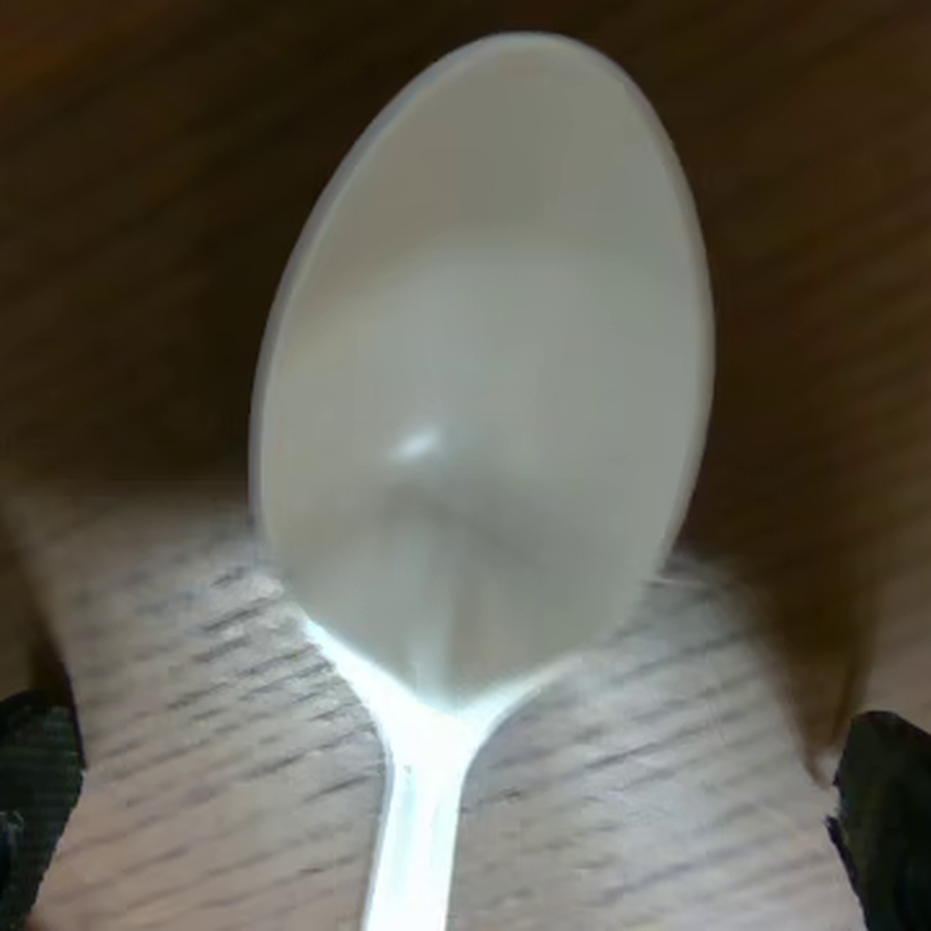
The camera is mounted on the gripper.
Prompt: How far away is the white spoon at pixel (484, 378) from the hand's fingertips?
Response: 45 mm

